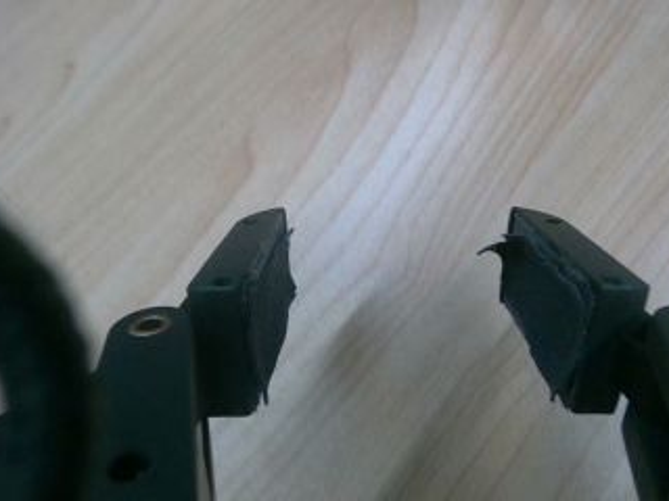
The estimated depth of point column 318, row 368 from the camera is 12 centimetres.
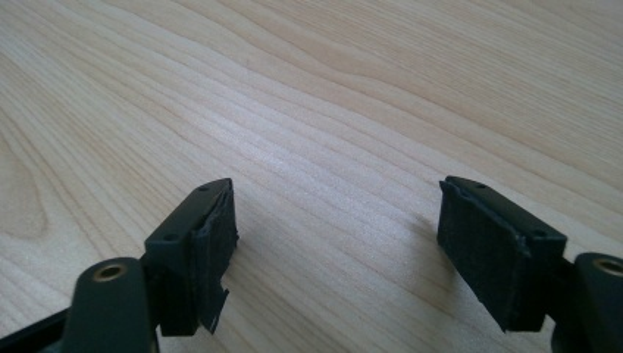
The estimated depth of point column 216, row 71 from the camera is 15 centimetres.
